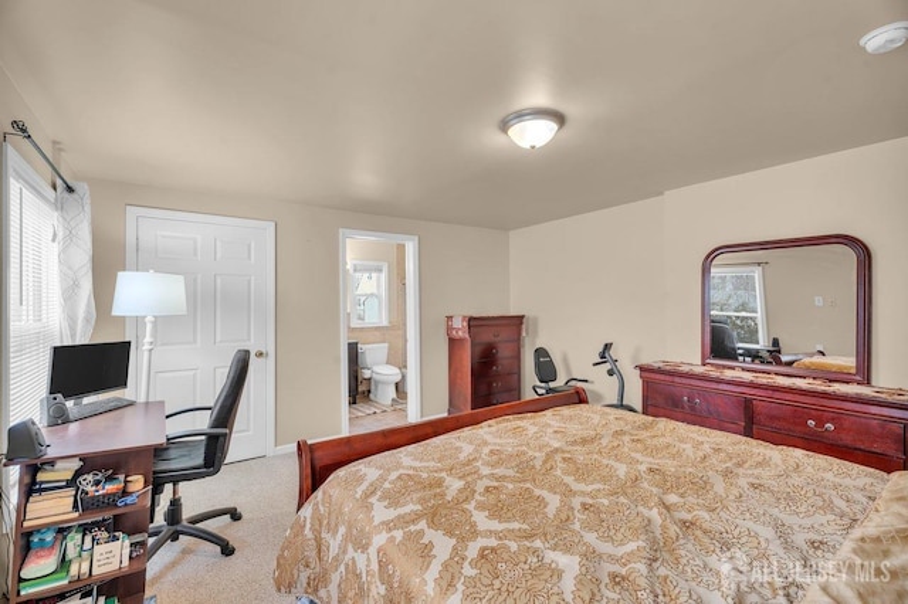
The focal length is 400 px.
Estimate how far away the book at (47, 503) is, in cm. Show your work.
Endpoints: (27, 503), (74, 501)
Real size ≈ 17.9 cm
Size in pixels = √((74 - 27)² + (503 - 501)²) = 47 px
Depth = focal length × real size / size in pixels = 400 × 17.9 / 47 = 152.3 cm
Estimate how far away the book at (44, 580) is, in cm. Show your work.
Endpoints: (19, 593), (69, 571)
Real size ≈ 20.7 cm
Size in pixels = √((69 - 19)² + (593 - 571)²) = 55 px
Depth = focal length × real size / size in pixels = 400 × 20.7 / 55 = 150.5 cm
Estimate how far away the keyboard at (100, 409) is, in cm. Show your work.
Endpoints: (68, 415), (133, 400)
Real size ≈ 36.9 cm
Size in pixels = √((133 - 68)² + (415 - 400)²) = 67 px
Depth = focal length × real size / size in pixels = 400 × 36.9 / 67 = 220.3 cm
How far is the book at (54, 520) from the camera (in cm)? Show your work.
Endpoints: (22, 525), (79, 515)
Real size ≈ 21.8 cm
Size in pixels = √((79 - 22)² + (525 - 515)²) = 58 px
Depth = focal length × real size / size in pixels = 400 × 21.8 / 58 = 150.3 cm
